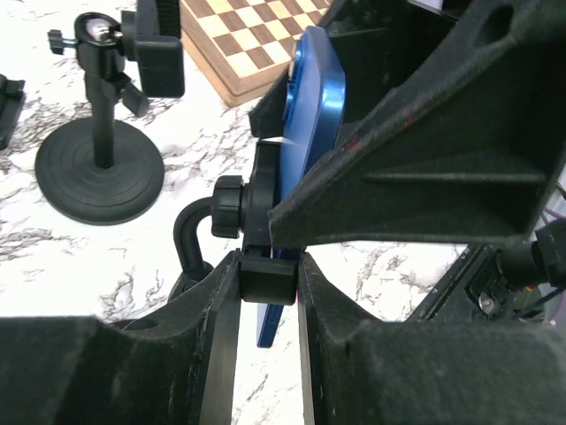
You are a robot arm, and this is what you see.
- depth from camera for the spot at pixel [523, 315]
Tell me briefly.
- Roughly 528 mm from the viewpoint.
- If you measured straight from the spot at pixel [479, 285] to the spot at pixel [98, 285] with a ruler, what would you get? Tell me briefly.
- Around 496 mm.
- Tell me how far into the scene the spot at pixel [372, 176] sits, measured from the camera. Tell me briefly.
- I'd estimate 97 mm.
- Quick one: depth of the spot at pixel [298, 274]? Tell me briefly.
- Maybe 125 mm.
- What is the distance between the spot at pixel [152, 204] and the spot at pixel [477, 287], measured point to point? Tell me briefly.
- Close to 456 mm.
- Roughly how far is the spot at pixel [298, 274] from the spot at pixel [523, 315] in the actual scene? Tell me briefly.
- Close to 558 mm.
